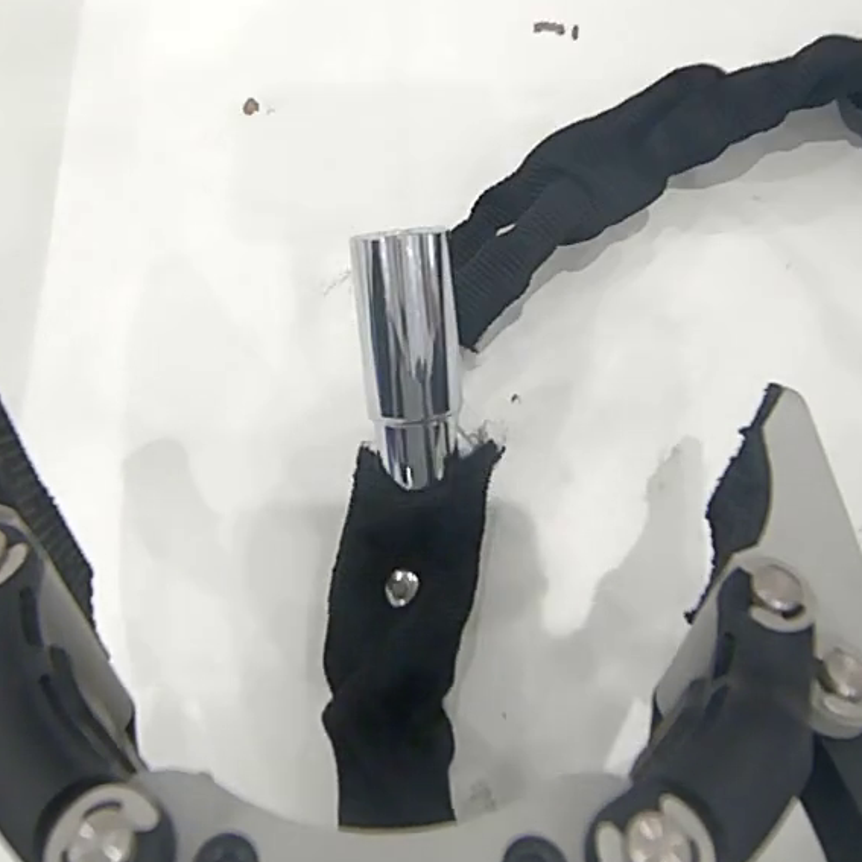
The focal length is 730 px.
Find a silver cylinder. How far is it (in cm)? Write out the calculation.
Location: (403, 277)
Edge pixels: (364, 364), (459, 353)
Apparent span = √((459 - 364)² + (364 - 353)²) = 96 px
Actual span ≈ 1.6 cm
Distance from the camera = focal length · actual span / apparent span = 730 · 1.6 / 96 = 12.2 cm
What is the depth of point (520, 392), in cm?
16.2
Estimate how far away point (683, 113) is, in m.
0.156
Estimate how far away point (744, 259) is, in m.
0.164
